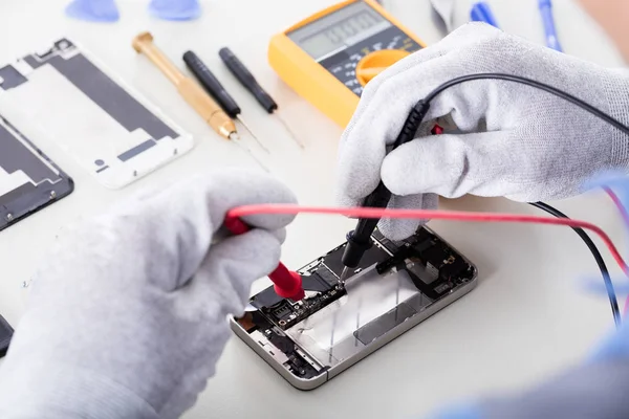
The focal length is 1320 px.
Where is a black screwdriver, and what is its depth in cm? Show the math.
Location: (216, 90)
Opposite edges: (186, 52), (267, 151)
Size in the image = sqrt((267 - 186)**2 + (151 - 52)**2) = 128 px
Real size ~ 7.7 cm
Depth = focal length * real size / size in the image = 1320 * 7.7 / 128 = 79.4 cm
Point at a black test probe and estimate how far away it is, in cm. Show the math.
Location: (378, 199)
Opposite edges: (341, 281), (423, 101)
Size in the image = sqrt((423 - 341)**2 + (281 - 101)**2) = 198 px
Real size ~ 10.1 cm
Depth = focal length * real size / size in the image = 1320 * 10.1 / 198 = 67.3 cm
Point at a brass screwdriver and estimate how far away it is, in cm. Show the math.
Location: (191, 92)
Opposite edges: (136, 36), (267, 170)
Size in the image = sqrt((267 - 136)**2 + (170 - 36)**2) = 187 px
Real size ~ 11.2 cm
Depth = focal length * real size / size in the image = 1320 * 11.2 / 187 = 79.1 cm
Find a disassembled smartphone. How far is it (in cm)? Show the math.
Location: (353, 306)
Opposite edges: (255, 350), (464, 258)
Size in the image = sqrt((464 - 255)**2 + (350 - 258)**2) = 228 px
Real size ~ 11.9 cm
Depth = focal length * real size / size in the image = 1320 * 11.9 / 228 = 68.9 cm
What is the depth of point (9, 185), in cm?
74.0
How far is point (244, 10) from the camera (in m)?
0.86
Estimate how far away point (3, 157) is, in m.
0.75
